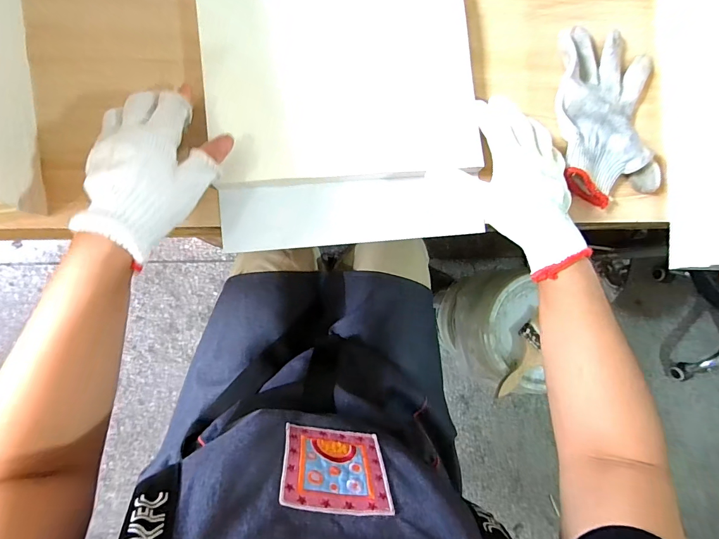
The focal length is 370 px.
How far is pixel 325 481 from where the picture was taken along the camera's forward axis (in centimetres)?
27.3

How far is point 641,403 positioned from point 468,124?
11.60 inches

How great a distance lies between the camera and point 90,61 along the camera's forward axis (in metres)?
0.343

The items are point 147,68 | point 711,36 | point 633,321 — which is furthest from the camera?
point 633,321

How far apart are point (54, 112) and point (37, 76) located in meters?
0.036

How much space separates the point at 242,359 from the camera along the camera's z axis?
47.7cm

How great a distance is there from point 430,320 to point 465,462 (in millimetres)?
868

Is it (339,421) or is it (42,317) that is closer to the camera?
(42,317)

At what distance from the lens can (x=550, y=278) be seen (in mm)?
320

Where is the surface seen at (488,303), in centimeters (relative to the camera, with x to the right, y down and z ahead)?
(26.9, 7.0, 76.5)

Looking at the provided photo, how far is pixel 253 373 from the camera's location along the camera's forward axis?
470 millimetres

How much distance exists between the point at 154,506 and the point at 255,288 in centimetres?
29.0

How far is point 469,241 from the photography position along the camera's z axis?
3.973ft

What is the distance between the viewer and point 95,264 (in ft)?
0.853

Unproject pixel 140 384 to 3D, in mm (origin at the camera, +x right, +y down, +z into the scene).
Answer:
(-644, 338, 1082)

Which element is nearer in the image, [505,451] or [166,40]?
[166,40]

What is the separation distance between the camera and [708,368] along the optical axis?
119.9 centimetres

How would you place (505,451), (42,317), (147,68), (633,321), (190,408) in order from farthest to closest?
(633,321)
(505,451)
(190,408)
(147,68)
(42,317)

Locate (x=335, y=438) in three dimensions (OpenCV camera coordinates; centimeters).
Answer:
(-2.1, 14.6, 31.8)

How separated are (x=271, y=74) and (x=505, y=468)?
129.4 cm

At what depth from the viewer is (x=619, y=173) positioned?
1.298 feet

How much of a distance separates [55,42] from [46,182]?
131 millimetres
